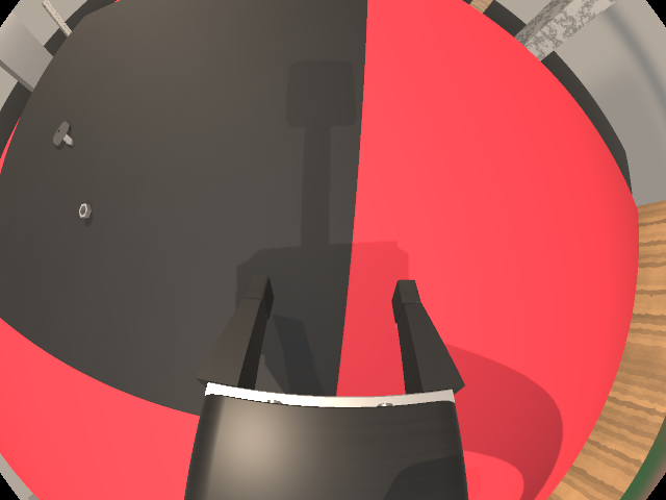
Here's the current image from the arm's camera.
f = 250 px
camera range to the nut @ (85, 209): 11.4cm
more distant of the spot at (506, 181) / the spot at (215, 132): The spot at (506, 181)
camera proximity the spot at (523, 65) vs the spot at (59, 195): The spot at (59, 195)
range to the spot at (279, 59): 14.7cm
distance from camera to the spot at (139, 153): 12.8cm
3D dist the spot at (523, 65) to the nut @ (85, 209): 49.5cm
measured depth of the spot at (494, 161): 16.8cm
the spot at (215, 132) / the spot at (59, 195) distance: 15.6cm
